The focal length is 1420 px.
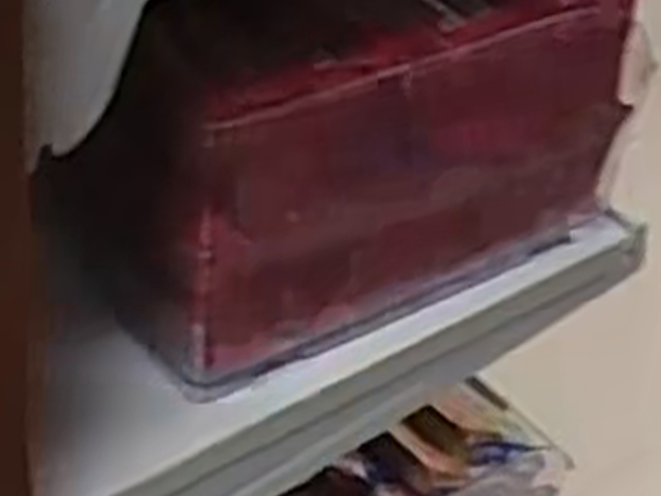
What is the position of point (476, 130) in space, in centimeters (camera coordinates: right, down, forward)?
(6.8, -5.5, 65.7)

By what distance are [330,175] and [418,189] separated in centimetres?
5.8

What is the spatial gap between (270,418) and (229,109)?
0.520 ft

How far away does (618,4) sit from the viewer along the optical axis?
0.657 m

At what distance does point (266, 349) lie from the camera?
25.96 inches

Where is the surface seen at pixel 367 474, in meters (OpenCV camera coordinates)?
(0.023, 0.134, 0.858)

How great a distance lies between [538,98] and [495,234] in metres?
0.081

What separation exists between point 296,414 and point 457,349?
10.8cm

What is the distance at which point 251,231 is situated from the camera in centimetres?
61.1

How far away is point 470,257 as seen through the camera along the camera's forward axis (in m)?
0.706

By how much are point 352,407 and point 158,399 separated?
10.0cm

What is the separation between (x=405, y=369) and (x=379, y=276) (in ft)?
0.199

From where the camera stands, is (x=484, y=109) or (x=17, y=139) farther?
(x=484, y=109)

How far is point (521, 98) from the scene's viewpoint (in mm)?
657

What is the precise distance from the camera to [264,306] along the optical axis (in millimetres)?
633

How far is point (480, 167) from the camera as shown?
2.216 ft

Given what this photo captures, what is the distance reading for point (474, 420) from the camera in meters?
0.897

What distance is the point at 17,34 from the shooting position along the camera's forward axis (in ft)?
1.510

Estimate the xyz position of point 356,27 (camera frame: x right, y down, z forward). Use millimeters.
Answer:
(12, -97, 617)
